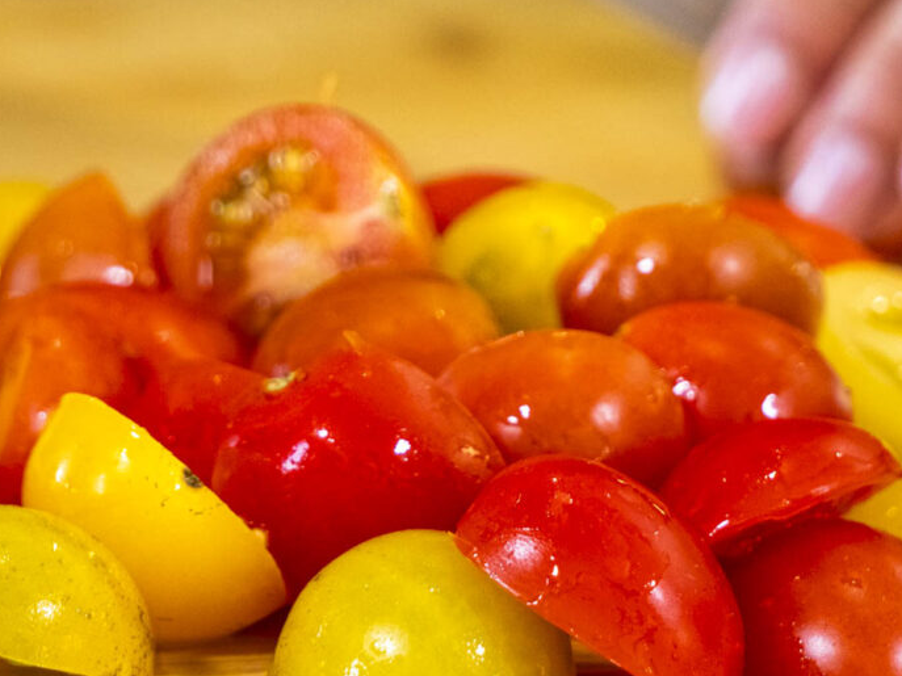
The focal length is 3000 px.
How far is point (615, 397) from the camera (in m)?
0.29
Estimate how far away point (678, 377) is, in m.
0.30
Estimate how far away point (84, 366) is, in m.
0.30
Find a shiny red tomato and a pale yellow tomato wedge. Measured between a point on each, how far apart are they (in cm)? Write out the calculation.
Shiny red tomato: at (349, 458), depth: about 28.3 cm
Pale yellow tomato wedge: at (418, 646), depth: about 26.9 cm
Gap across the image: about 1.7 cm
Depth gap = 28.3 - 26.9 = 1.4 cm
Straight-line distance = sqrt(gap across the image^2 + depth gap^2) = sqrt(1.7^2 + 1.4^2) = 2.2 cm
